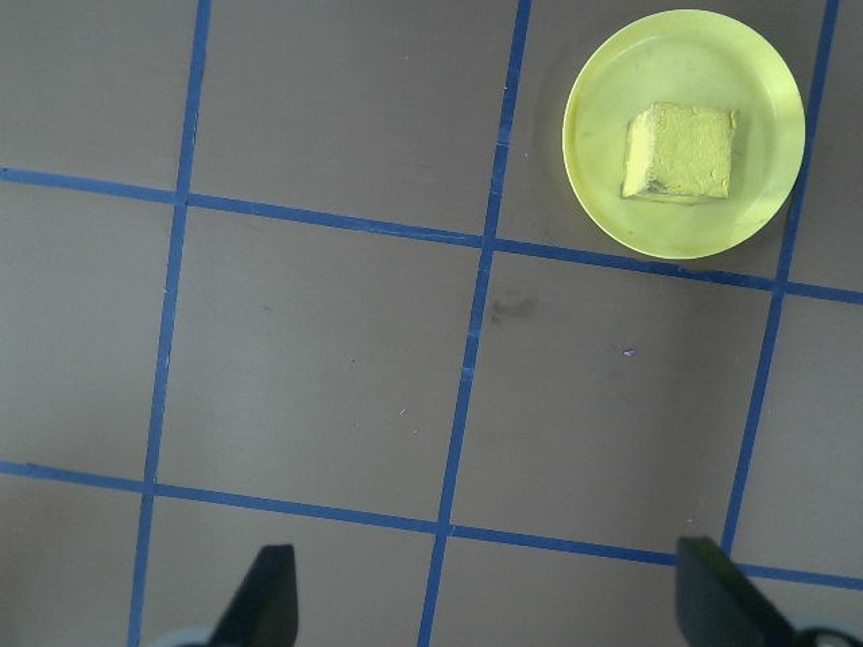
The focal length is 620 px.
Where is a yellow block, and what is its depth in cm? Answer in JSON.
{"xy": [680, 152], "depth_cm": 42.4}
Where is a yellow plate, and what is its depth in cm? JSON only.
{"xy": [607, 150], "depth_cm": 48.4}
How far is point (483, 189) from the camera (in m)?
0.488
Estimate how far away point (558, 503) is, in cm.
51.5
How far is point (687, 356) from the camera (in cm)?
50.3
